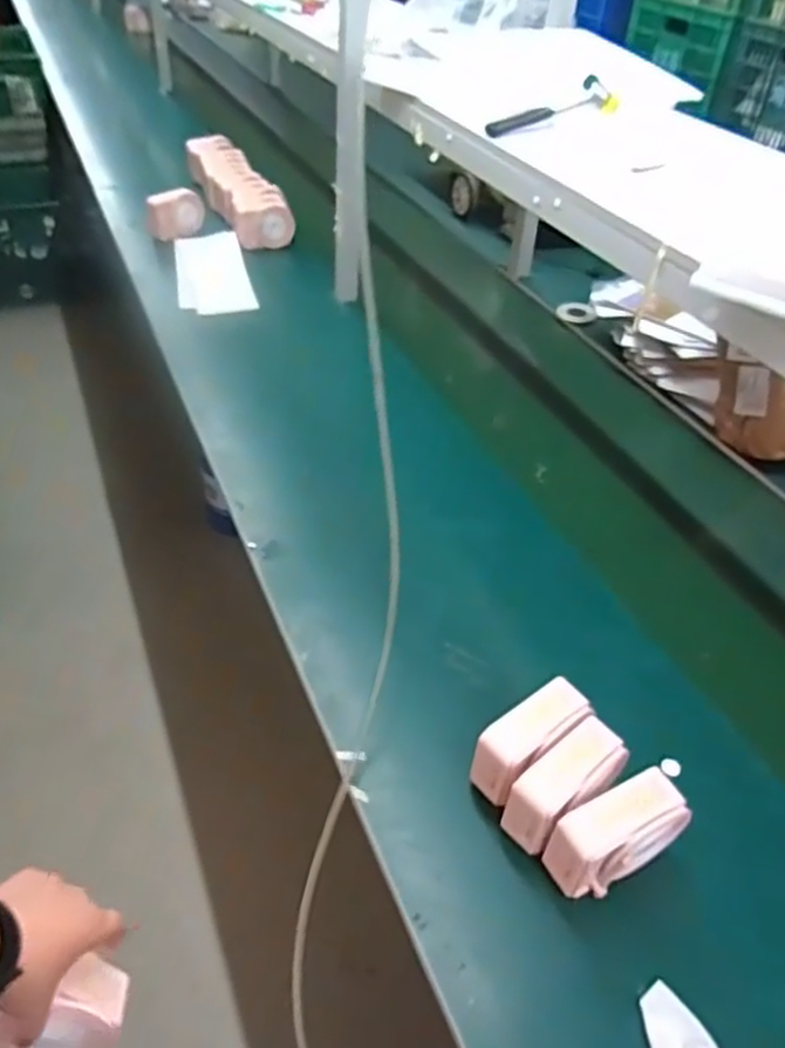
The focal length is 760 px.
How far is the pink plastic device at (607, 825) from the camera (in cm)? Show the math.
Edges: (553, 881), (676, 786)
Physical size across the view ≈ 15.2 cm
Size in the image = √((676 − 553)² + (881 − 786)²) = 155 px
Depth = focal length × physical size ÷ size in the image = 760 × 15.2 ÷ 155 = 74.5 cm
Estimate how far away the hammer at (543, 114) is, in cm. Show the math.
Edges: (484, 128), (619, 98)
Physical size across the view ≈ 20.9 cm
Size in the image = √((619 − 484)² + (128 − 98)²) = 138 px
Depth = focal length × physical size ÷ size in the image = 760 × 20.9 ÷ 138 = 115.1 cm
